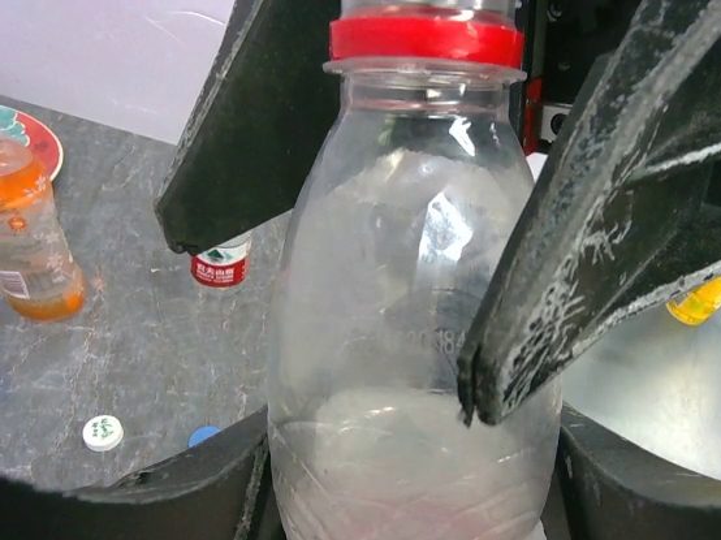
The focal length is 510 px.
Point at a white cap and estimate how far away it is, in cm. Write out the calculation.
Pixel: (102, 432)
Edge pixels: (102, 415), (102, 450)
Span in the image = 450 - 415 = 35 px
Actual span ≈ 3.1 cm
Depth = focal length × actual span / span in the image = 510 × 3.1 / 35 = 45.2 cm
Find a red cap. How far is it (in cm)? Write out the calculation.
Pixel: (362, 35)
Edge pixels: (330, 36), (523, 44)
Span in the image = √((523 - 330)² + (44 - 36)²) = 193 px
Actual span ≈ 3.1 cm
Depth = focal length × actual span / span in the image = 510 × 3.1 / 193 = 8.2 cm
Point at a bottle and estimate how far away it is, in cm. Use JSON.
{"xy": [42, 280], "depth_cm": 45.9}
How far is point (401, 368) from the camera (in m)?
0.077
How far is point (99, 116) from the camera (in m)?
0.735
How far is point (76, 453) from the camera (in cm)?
43.8
